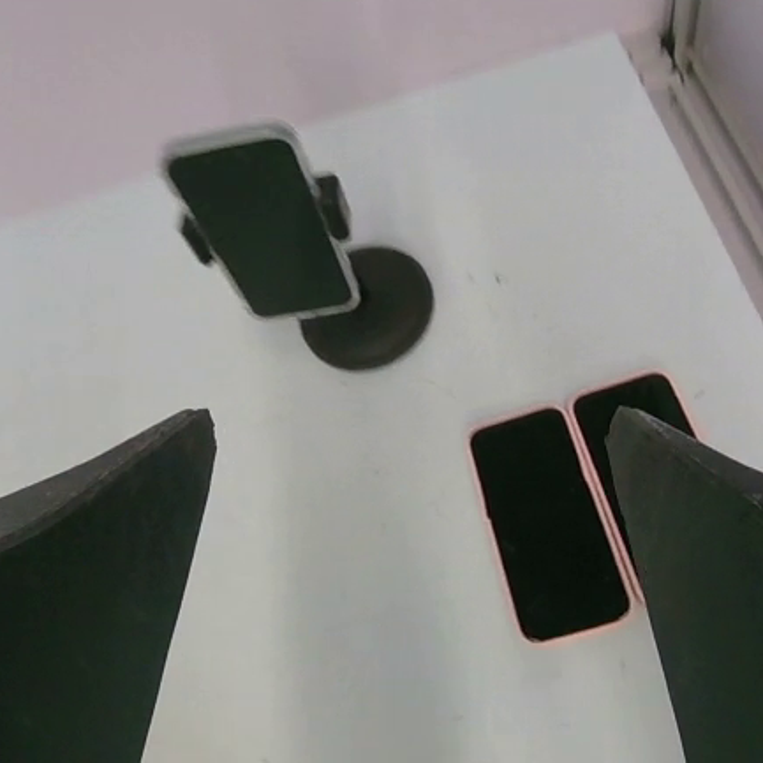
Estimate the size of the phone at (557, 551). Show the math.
Real size ≈ 14.1 cm
Edges: (519, 417), (580, 631)
Size in the image = sqrt((580 - 519)^2 + (631 - 417)^2) = 223 px
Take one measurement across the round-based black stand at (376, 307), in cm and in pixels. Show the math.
Real size ≈ 10.5 cm
Edges: (334, 367), (411, 259)
Size in the image = sqrt((411 - 334)^2 + (367 - 259)^2) = 133 px
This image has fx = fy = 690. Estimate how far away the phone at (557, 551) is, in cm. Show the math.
Distance = focal length * real size / size in the image = 690 * 14.1 / 223 = 43.6 cm
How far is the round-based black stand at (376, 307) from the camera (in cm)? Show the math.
Distance = focal length * real size / size in the image = 690 * 10.5 / 133 = 54.5 cm
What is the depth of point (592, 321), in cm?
51.2
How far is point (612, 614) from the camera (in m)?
0.414
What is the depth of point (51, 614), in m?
0.085
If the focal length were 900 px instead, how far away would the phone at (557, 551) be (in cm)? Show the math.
Distance = focal length * real size / size in the image = 900 * 14.1 / 223 = 56.9 cm
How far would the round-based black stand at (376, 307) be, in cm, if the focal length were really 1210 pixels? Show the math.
Distance = focal length * real size / size in the image = 1210 * 10.5 / 133 = 95.5 cm
